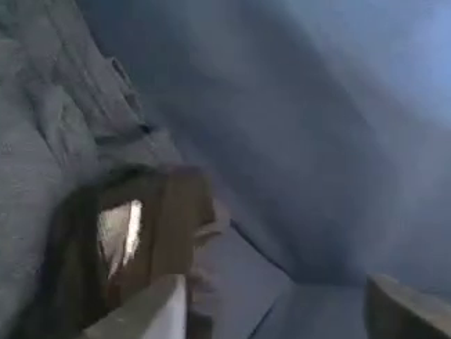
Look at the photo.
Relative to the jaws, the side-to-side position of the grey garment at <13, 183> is 14 centimeters left.
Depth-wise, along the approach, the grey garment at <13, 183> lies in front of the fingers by 16 centimeters.
